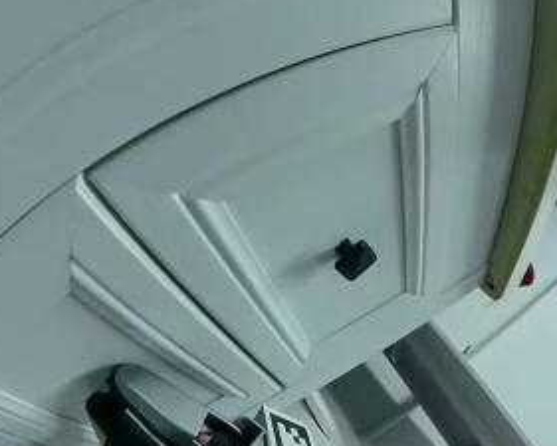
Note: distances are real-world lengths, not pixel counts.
| point-to-point distance pixel (282, 314)–pixel (88, 407) | 0.176 m |
| point-to-point distance pixel (262, 139)–pixel (337, 326) | 0.199 m |
| point-to-point distance pixel (177, 46)–pixel (147, 347) | 0.197 m |
| depth to pixel (337, 326) | 0.283 m |
| measured depth of pixel (177, 46) | 0.133 m |
| pixel (147, 347) distance from viewpoint | 0.213 m |
